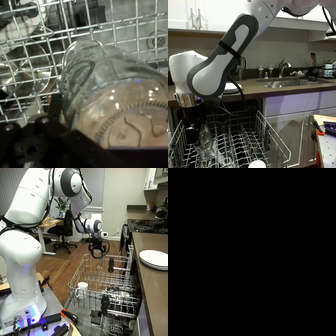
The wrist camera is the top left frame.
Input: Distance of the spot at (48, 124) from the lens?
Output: 4.5 in.
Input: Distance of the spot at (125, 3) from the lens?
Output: 29.0 in.
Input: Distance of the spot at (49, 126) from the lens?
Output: 4.5 in.
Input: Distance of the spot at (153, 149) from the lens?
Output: 3.9 in.
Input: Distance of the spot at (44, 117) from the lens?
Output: 4.8 in.
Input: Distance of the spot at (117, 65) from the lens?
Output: 5.7 in.
